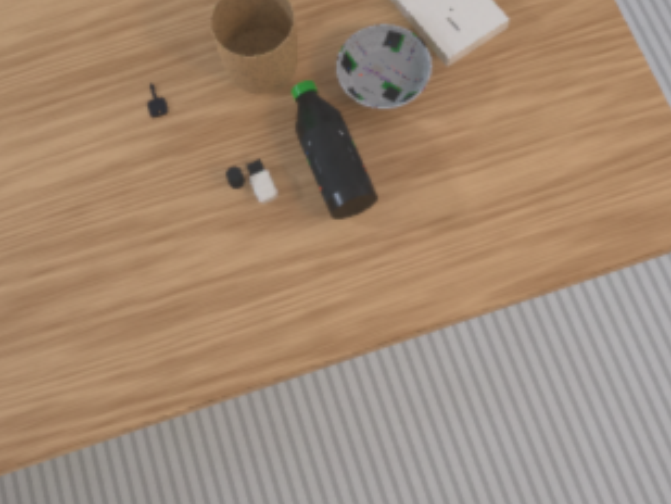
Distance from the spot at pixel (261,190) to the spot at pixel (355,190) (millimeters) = 119
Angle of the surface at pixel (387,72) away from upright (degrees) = 90
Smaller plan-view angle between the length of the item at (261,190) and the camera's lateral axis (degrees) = 67
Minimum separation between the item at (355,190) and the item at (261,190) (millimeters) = 47
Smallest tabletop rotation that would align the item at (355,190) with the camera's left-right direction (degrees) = 68
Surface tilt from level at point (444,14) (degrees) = 2
